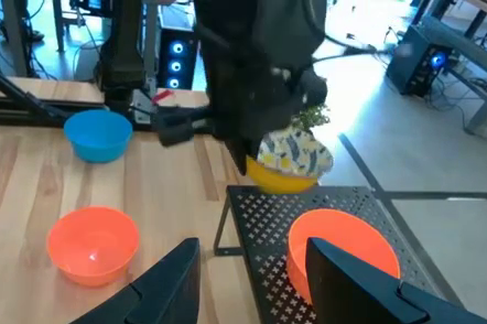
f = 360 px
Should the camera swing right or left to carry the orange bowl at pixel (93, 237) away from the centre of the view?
right
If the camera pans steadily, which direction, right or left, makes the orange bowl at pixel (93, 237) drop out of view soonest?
right
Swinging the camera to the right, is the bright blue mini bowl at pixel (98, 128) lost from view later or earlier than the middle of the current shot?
earlier
